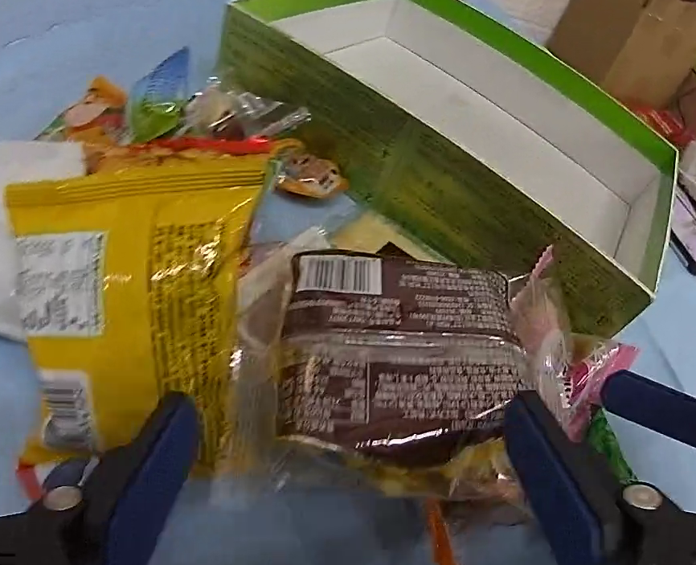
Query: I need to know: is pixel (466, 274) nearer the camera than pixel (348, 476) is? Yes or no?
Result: No
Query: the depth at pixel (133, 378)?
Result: The depth is 136 millimetres.
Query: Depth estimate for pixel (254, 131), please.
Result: Around 250 millimetres.
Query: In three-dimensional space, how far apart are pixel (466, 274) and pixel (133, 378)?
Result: Around 121 millimetres.
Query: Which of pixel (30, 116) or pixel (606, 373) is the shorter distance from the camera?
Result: Pixel (606, 373), by the look of it.
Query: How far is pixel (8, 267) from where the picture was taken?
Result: 161 millimetres from the camera.
